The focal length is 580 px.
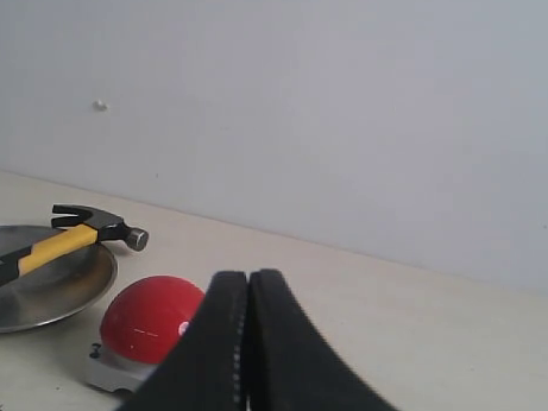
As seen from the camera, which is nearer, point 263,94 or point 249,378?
point 249,378

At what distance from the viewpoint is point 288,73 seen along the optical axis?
67.6cm

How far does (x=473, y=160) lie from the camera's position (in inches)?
25.83

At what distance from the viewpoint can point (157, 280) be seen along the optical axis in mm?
464

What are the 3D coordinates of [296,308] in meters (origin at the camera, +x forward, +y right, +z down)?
(0.102, 0.004, 0.017)

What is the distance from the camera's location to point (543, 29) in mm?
590

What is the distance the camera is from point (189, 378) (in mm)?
80

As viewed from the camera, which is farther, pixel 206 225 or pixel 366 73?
pixel 206 225

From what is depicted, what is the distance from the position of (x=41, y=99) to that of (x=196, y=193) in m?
0.26

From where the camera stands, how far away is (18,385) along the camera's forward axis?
450 mm

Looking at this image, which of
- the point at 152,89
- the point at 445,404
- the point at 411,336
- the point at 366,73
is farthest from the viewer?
the point at 152,89

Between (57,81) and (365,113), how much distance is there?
0.41 meters

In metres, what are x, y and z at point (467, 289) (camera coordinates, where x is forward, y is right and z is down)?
(0.678, 0.214, 0.091)

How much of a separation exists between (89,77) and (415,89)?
41.4 cm

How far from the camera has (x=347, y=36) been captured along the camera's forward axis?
643mm

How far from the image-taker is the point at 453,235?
693 mm

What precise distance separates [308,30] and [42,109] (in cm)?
39.2

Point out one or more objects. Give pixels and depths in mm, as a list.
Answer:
- red button (149, 318): 438 mm
